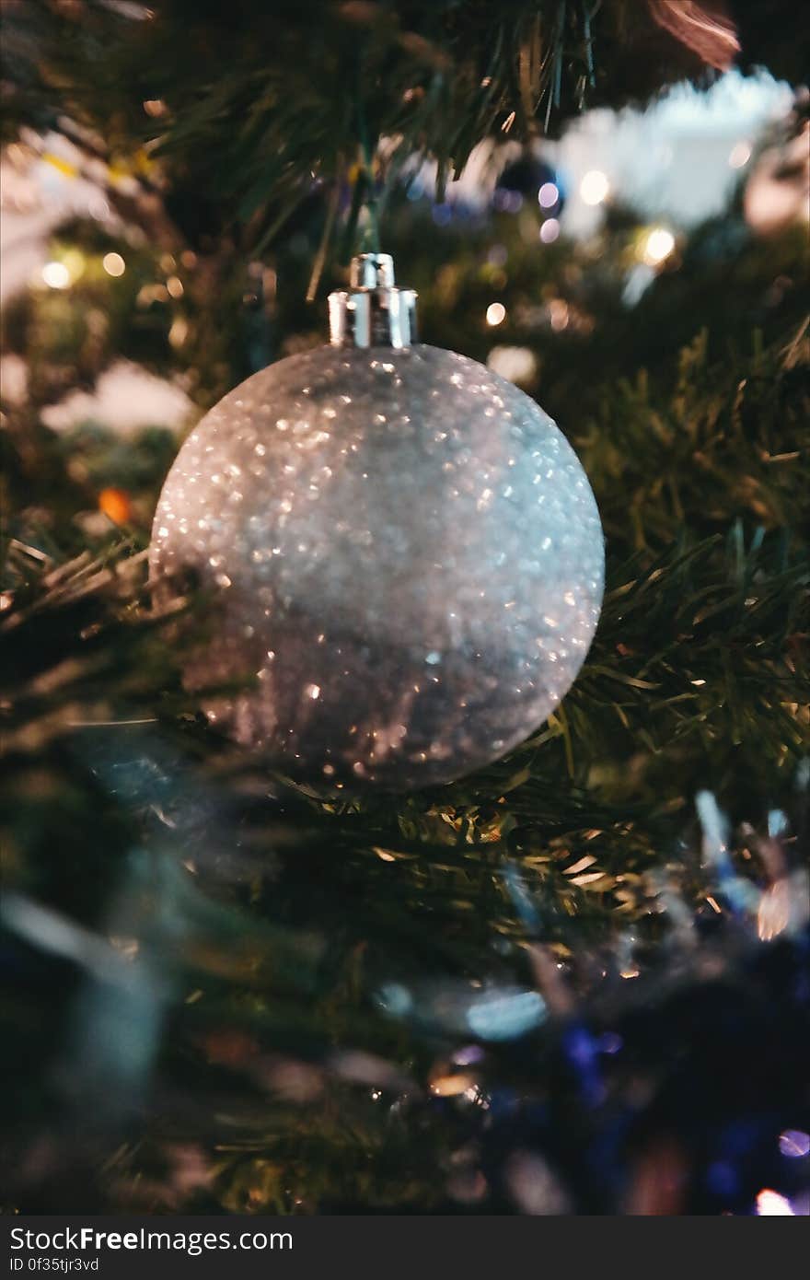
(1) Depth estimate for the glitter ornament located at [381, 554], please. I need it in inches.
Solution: 7
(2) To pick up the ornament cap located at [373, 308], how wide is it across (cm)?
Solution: 1
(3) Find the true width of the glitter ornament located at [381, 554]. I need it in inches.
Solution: 2
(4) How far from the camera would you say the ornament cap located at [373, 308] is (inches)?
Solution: 8
